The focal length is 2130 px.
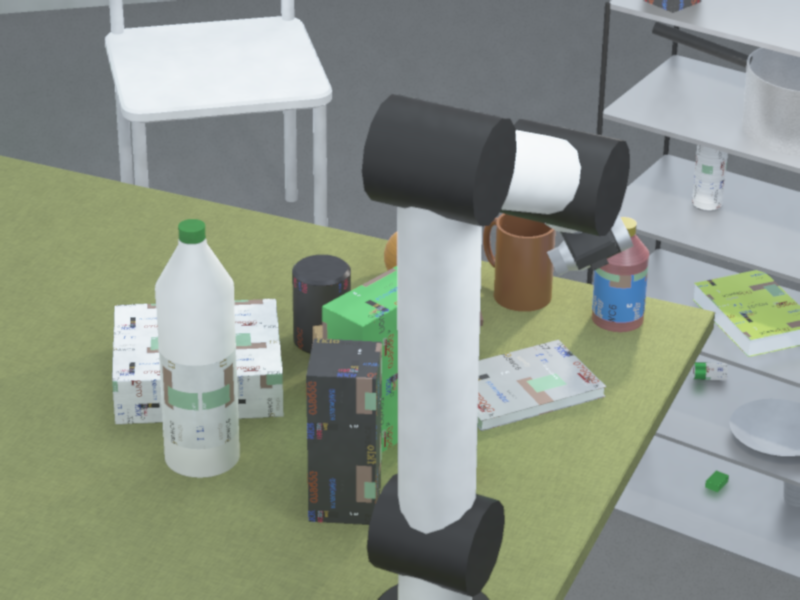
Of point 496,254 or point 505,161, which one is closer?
point 505,161

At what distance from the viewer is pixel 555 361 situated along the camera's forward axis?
265.9 cm

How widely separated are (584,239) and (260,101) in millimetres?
2193

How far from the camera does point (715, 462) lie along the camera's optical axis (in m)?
4.089

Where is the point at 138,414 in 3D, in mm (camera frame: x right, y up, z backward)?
(-314, -138, -2554)

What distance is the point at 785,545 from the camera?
3.871 meters

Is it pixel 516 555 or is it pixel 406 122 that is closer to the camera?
pixel 406 122

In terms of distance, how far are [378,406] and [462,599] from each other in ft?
0.901

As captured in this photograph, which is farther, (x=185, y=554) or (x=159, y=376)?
(x=159, y=376)

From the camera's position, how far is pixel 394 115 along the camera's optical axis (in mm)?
1895

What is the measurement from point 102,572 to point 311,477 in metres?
0.251

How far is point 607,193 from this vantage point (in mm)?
2134

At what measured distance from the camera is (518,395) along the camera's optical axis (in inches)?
102.10

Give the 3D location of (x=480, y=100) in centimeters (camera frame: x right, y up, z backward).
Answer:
(20.6, 51.1, -544.6)

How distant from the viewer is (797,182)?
16.681ft

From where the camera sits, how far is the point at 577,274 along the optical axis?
4.706 m

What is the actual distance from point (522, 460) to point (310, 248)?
1.842 ft

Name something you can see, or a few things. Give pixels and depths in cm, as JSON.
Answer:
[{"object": "mug", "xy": [521, 262], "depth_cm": 275.0}, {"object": "book", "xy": [532, 384], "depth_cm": 261.4}]
